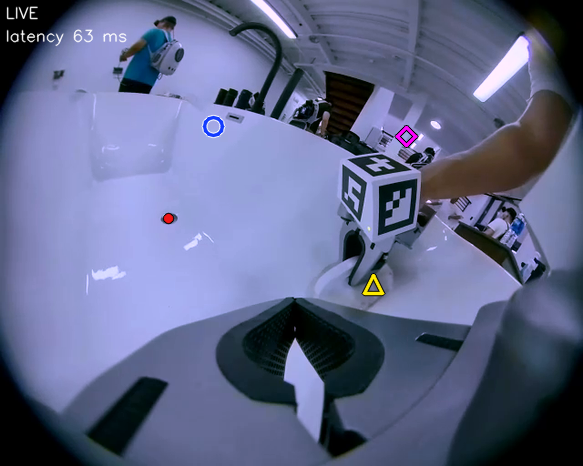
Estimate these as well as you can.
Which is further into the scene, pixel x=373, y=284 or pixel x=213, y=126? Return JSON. {"value": "pixel x=213, y=126"}
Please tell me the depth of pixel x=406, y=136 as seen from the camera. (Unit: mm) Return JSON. {"value_mm": 1772}
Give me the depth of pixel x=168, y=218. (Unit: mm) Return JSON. {"value_mm": 436}
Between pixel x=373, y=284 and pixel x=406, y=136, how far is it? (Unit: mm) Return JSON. {"value_mm": 3114}
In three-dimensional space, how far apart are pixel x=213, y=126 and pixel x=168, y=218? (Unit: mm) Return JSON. {"value_mm": 409}
